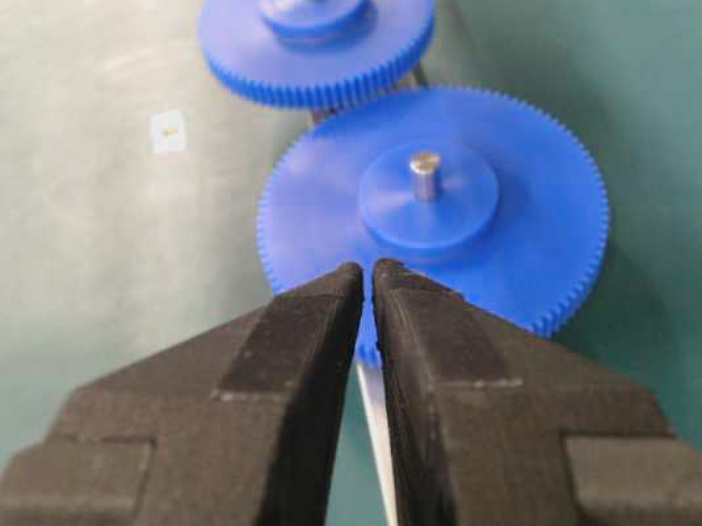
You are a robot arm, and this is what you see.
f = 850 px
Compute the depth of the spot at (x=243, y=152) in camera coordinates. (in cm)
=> 47.3 cm
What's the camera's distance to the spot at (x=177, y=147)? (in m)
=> 0.481 m
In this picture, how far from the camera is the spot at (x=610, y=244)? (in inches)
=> 16.0 in
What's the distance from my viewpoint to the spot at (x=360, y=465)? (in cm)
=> 35.7 cm
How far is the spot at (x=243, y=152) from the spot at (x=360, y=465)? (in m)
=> 0.197 m
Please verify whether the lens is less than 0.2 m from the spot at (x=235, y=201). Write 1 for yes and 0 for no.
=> 0
